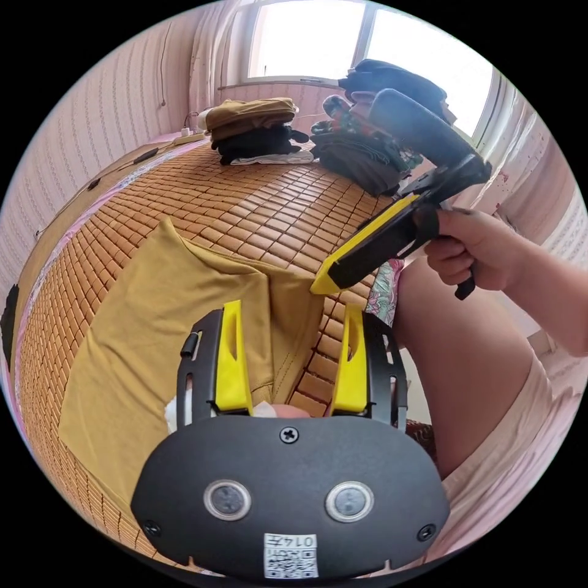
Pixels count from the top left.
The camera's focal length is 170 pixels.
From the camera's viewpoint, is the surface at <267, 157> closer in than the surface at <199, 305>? no
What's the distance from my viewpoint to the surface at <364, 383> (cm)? 7 cm
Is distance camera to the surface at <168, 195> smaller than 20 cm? no
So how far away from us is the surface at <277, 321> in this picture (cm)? 22 cm
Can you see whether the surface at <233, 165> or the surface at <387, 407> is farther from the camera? the surface at <233, 165>
